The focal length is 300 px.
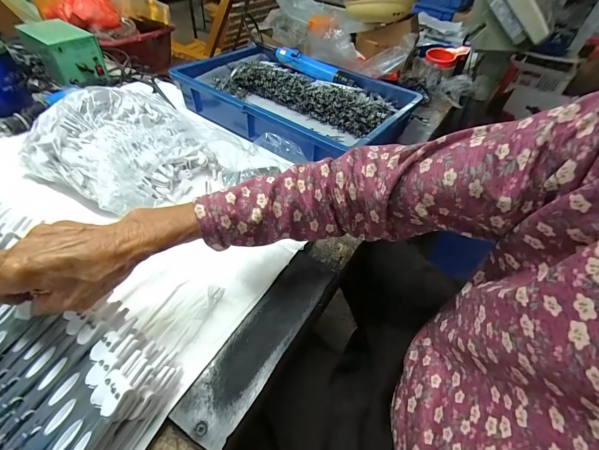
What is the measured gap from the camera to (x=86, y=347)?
0.249m

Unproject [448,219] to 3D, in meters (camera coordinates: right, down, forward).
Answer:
(0.129, -0.005, 0.261)

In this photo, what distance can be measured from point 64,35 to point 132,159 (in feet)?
1.486

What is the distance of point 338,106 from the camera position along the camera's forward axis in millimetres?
612

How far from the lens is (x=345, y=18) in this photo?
2.921ft

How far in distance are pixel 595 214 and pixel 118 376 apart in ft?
1.111

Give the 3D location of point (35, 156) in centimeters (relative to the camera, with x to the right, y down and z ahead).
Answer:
(-36.5, -9.5, 41.7)

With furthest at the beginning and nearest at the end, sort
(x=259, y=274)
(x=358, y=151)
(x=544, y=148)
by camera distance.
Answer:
1. (x=259, y=274)
2. (x=358, y=151)
3. (x=544, y=148)

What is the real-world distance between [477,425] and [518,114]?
262.1 centimetres

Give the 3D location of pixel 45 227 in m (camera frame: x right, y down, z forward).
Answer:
(-0.204, 0.002, 0.244)

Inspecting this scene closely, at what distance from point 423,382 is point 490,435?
0.258ft

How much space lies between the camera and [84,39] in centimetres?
66.8

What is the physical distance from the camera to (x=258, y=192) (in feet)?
0.928

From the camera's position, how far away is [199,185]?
492mm

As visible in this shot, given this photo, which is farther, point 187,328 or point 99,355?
point 187,328

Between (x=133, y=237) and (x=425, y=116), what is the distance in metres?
0.687

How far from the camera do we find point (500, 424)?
0.759 ft

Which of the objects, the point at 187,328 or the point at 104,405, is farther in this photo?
the point at 187,328

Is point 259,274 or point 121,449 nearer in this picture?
point 121,449

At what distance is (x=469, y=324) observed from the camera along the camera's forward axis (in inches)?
10.50

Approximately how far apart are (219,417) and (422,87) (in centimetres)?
82.7

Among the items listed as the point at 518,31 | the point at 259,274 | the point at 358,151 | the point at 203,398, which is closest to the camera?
the point at 203,398

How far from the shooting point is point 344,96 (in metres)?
0.604
